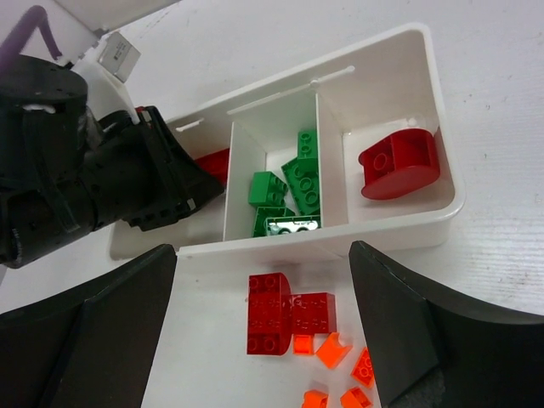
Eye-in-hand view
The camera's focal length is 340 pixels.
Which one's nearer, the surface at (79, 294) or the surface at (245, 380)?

It's the surface at (79, 294).

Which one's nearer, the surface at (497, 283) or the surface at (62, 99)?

It's the surface at (62, 99).

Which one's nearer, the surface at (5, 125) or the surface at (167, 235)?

It's the surface at (5, 125).

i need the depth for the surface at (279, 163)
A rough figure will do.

Close to 36 centimetres.

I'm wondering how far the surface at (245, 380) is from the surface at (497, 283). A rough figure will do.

They're about 22 centimetres apart.

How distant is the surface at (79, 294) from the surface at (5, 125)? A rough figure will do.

Around 12 centimetres, point to point.

